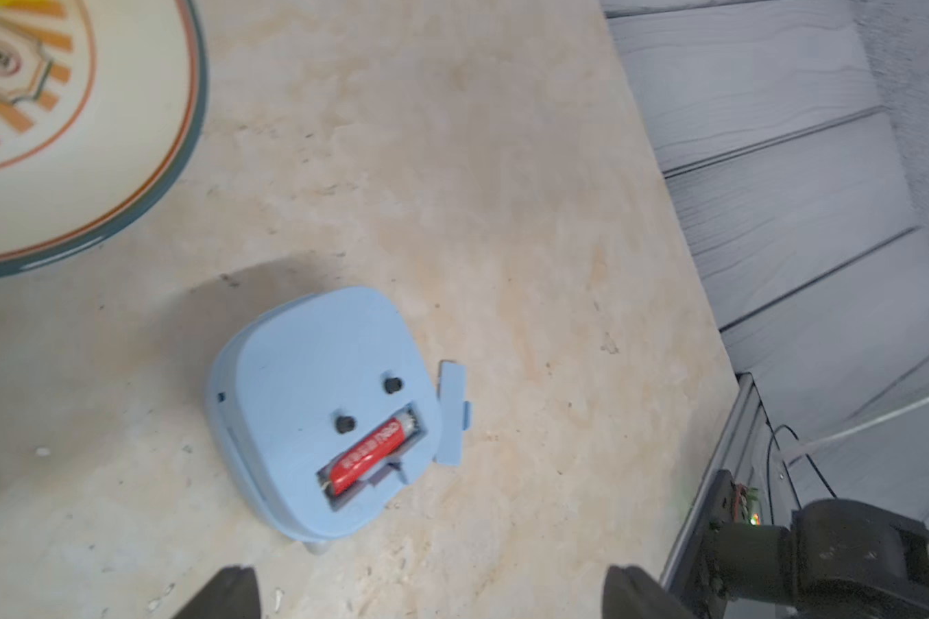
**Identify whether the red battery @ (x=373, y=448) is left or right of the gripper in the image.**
left

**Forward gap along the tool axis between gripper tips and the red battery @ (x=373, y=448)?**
around 3.6 inches

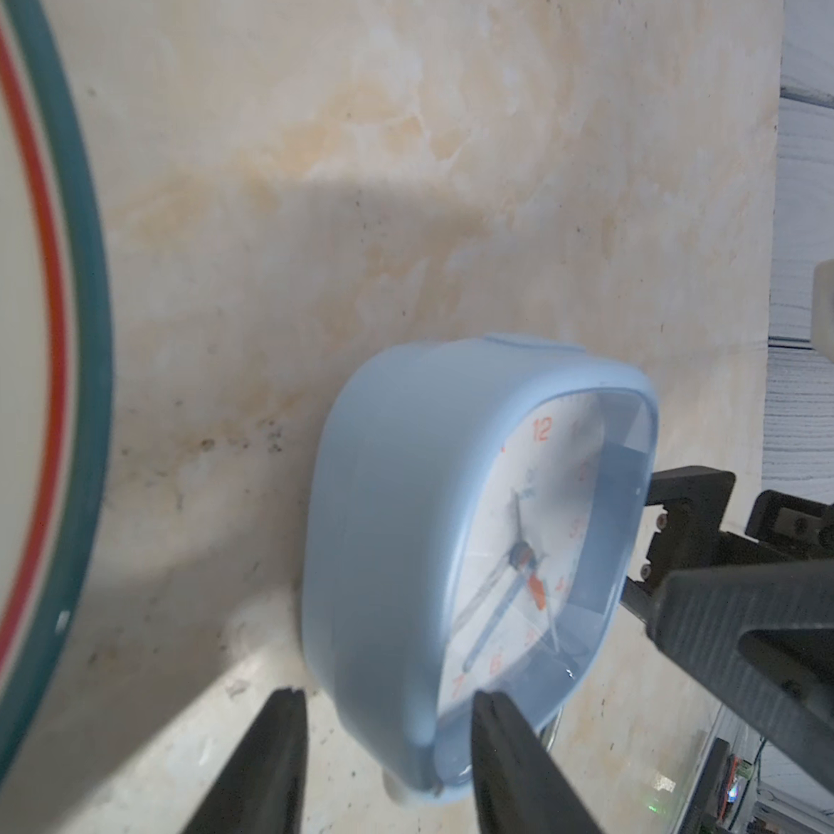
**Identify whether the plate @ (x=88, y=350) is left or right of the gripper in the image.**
left

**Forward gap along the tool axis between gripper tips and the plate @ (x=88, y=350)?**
around 0.4 inches

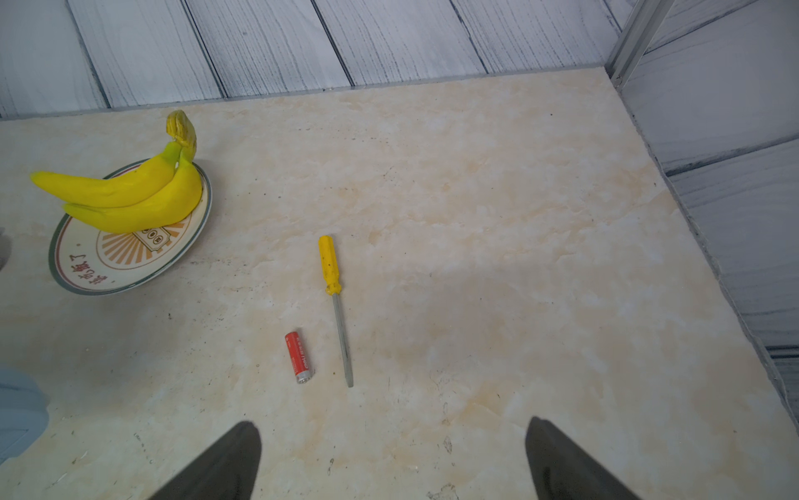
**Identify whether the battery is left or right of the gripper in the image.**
left

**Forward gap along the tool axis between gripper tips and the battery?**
around 5.6 inches

